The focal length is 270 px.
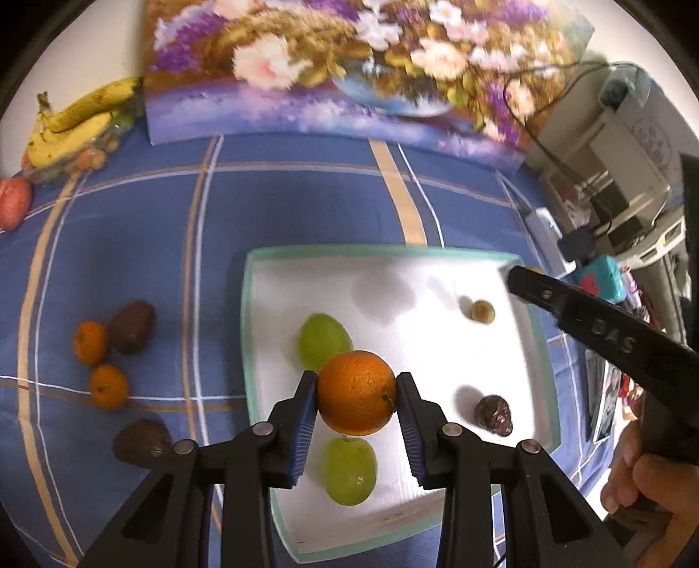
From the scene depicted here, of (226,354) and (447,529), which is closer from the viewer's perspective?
(447,529)

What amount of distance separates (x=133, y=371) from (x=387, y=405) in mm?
195

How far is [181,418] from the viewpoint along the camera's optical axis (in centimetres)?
15.9

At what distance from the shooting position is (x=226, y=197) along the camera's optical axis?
22.4 cm

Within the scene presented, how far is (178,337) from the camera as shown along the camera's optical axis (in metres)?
0.18

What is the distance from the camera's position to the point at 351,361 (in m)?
0.11

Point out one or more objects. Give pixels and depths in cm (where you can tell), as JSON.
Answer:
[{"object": "red apple", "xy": [13, 203]}, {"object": "dark wrinkled fruit", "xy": [494, 414], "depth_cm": 19.6}, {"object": "white tray", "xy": [446, 350], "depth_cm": 23.6}, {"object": "small brown fruit", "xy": [482, 311], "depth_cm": 24.3}]

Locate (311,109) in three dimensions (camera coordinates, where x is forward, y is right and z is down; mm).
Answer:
(258, -51, -241)

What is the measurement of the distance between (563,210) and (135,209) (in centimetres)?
75.9

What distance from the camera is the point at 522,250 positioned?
329 millimetres

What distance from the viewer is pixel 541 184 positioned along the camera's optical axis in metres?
0.46

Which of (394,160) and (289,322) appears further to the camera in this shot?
(394,160)

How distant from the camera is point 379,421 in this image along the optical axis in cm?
10.3

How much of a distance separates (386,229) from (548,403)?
0.887 ft

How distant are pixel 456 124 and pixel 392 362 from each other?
1.135 feet

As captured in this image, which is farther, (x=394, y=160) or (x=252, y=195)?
(x=394, y=160)

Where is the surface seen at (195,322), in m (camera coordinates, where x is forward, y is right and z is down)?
(0.185, -0.124, 0.012)

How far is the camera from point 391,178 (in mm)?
290
